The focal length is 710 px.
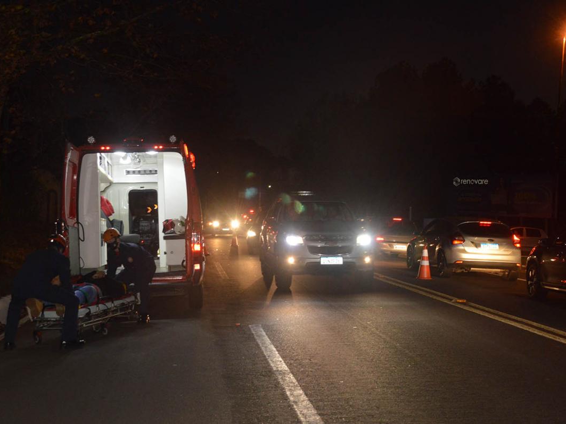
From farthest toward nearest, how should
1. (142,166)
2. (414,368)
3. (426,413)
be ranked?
(142,166)
(414,368)
(426,413)

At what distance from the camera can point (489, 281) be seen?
18.2 metres

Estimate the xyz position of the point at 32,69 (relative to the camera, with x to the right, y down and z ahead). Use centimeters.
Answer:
(-665, -378, 1866)

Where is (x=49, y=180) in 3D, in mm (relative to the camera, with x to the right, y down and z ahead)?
(-9696, -1328, 29265)

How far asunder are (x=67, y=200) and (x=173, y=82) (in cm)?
664

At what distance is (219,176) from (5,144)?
43.9m

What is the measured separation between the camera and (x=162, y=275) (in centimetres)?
1144

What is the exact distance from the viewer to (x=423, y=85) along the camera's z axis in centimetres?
6467

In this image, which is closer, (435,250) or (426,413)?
(426,413)

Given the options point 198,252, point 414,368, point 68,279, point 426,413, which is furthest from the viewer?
point 198,252

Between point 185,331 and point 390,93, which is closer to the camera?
point 185,331

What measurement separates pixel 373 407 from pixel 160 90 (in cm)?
1329

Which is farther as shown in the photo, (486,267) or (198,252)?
(486,267)

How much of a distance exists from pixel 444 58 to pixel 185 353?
64232 mm

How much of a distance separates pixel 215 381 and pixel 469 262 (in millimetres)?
11780

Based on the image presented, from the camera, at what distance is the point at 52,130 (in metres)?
26.3

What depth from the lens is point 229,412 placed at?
19.5 feet

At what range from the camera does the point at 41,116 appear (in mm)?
21078

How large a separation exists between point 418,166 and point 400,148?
6.16 feet

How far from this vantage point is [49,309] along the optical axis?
30.0 feet

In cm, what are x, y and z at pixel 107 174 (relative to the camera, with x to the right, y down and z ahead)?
(-338, -72, 1355)

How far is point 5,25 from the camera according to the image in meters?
12.8

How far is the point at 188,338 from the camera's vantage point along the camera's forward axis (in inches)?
377
